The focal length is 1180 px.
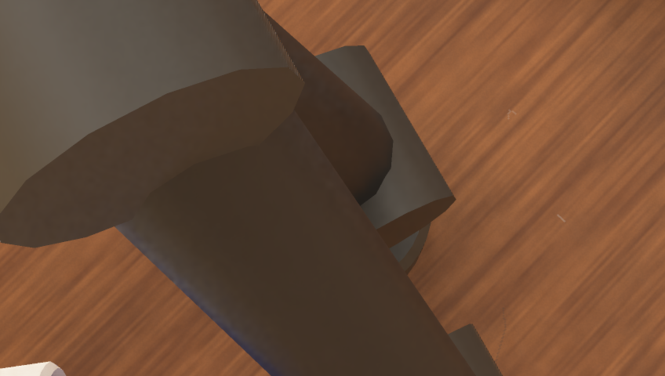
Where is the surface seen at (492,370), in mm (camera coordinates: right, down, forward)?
(52, 59, 381)

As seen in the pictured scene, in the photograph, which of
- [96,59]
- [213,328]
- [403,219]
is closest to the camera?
[96,59]

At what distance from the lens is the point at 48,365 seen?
38.4 centimetres

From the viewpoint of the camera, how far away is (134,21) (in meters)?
0.17

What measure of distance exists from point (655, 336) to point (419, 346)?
238 mm

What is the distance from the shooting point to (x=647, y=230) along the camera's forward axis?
0.52 metres

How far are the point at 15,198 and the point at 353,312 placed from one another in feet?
0.36

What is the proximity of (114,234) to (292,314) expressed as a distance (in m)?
0.28

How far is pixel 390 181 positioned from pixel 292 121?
15.4 centimetres

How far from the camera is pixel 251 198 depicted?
0.746ft

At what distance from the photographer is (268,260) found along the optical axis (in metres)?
0.24

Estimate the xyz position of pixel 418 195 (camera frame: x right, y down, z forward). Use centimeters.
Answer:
(2.8, 0.2, 39.1)

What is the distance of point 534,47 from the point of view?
53.9cm

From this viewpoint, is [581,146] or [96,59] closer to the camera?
[96,59]

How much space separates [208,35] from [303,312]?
0.10 meters

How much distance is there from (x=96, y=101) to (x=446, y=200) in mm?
246

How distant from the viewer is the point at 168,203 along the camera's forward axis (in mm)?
218

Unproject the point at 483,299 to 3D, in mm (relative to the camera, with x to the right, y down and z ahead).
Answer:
(66, 49, 513)

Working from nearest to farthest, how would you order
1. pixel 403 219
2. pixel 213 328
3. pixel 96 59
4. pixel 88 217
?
1. pixel 96 59
2. pixel 88 217
3. pixel 403 219
4. pixel 213 328

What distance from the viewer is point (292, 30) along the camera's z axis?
21.32 inches

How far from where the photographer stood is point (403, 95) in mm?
534

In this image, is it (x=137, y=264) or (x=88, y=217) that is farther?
(x=137, y=264)

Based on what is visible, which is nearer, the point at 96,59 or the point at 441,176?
the point at 96,59
